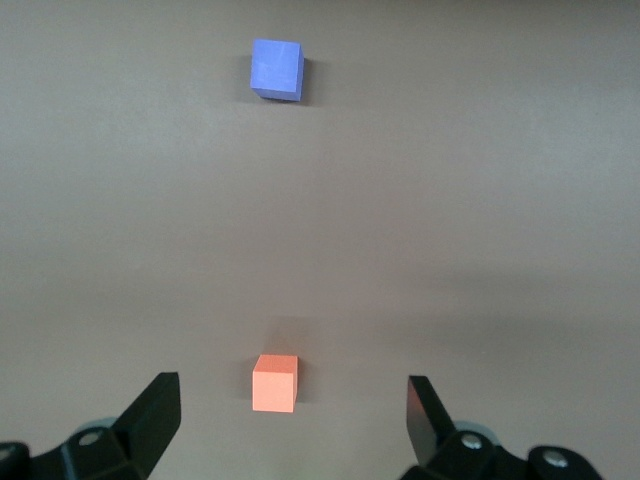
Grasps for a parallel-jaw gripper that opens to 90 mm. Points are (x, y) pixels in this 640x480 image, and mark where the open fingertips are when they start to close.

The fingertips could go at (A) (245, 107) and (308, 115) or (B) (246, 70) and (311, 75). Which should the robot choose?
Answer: B

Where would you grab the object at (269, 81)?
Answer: [[249, 70], [308, 75]]

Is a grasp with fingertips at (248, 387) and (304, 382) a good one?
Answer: Yes

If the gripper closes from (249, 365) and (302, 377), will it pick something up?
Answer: Yes

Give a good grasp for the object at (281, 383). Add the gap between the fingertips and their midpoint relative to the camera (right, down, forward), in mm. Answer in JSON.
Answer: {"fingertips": [[250, 380], [302, 382]], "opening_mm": 80, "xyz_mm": [-71, 216, 594]}

